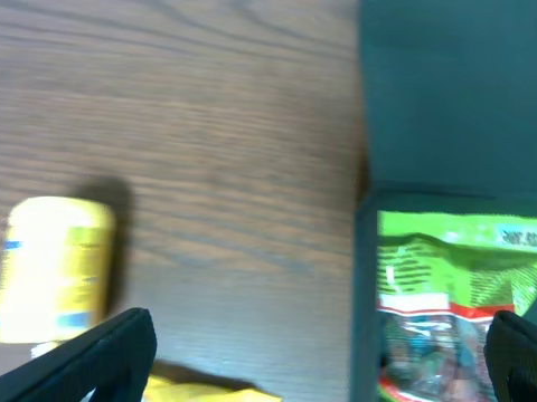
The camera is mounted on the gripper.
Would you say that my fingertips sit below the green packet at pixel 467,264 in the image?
Yes.

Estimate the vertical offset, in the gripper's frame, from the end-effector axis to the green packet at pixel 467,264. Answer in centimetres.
Down: 7.9 cm.

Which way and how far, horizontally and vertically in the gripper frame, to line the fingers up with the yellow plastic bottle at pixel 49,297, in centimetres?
Left: 16.9 cm / down: 8.2 cm.

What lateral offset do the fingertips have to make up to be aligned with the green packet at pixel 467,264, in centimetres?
Right: 10.5 cm.

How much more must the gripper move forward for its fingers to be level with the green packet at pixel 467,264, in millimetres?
139 mm.

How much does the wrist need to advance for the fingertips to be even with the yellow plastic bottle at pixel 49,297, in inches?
4.2 in.

